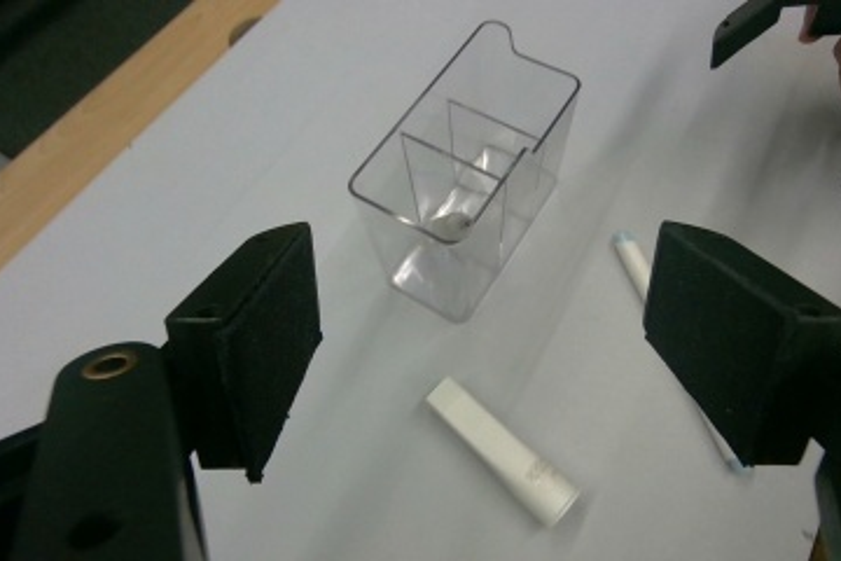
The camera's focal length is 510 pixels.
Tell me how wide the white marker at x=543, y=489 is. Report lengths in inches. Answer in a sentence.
Measured across, the white marker at x=543, y=489 comes to 0.7 in.
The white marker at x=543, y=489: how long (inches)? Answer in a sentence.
A ruler laid along the white marker at x=543, y=489 would read about 3.4 in.
